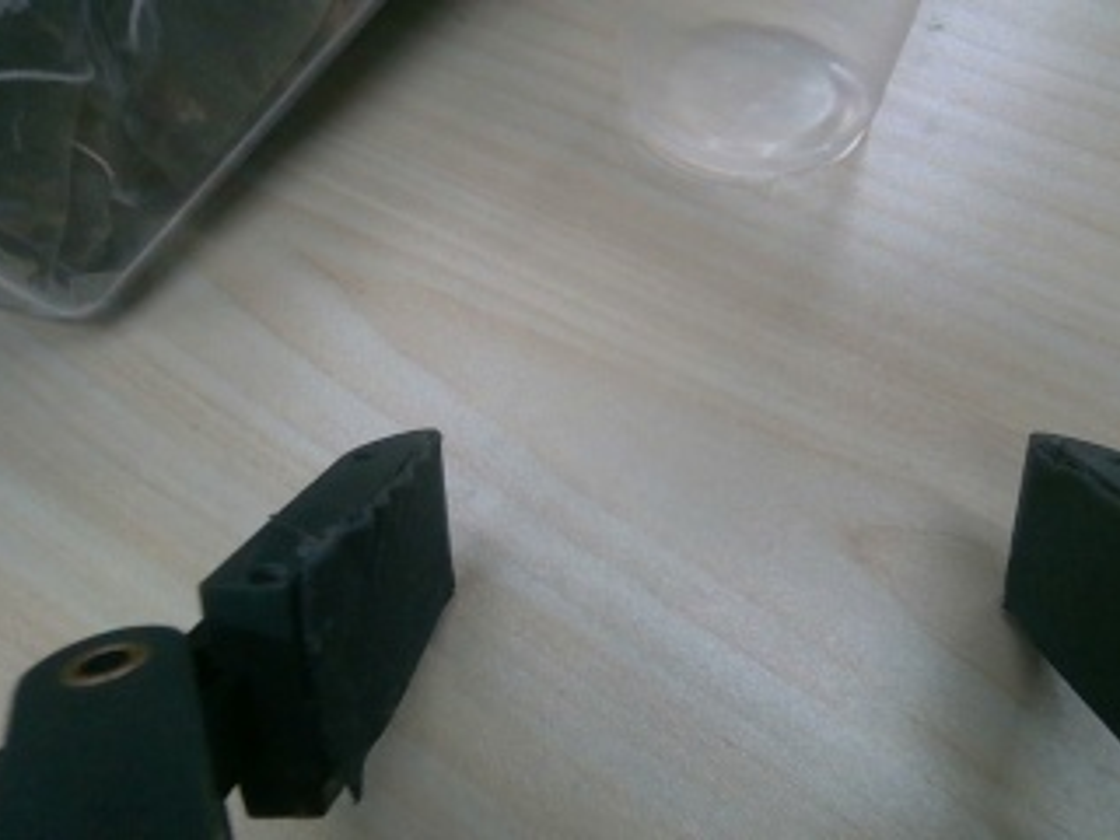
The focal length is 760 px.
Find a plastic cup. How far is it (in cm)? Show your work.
Location: (757, 75)
Endpoints: (628, 89), (883, 89)
Span in pixels = 883 - 628 = 255 px
Real span ≈ 5.0 cm
Depth = focal length · real span / span in pixels = 760 · 5.0 / 255 = 14.9 cm
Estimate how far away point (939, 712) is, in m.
0.10
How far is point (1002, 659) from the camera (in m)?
0.10
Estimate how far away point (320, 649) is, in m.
0.06
